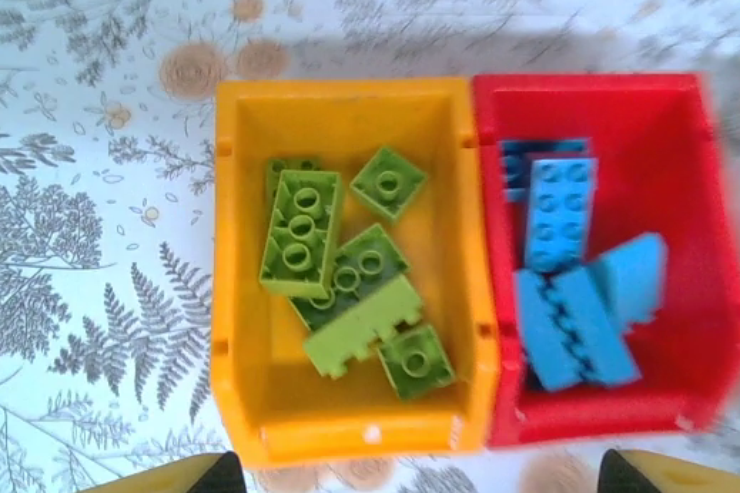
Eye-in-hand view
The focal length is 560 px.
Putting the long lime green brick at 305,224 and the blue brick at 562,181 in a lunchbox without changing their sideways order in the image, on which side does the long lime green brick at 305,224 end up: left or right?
left
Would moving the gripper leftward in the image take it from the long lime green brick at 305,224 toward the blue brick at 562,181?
no
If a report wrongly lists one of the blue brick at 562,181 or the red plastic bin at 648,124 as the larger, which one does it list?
the blue brick
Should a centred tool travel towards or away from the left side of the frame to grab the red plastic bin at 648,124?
away from
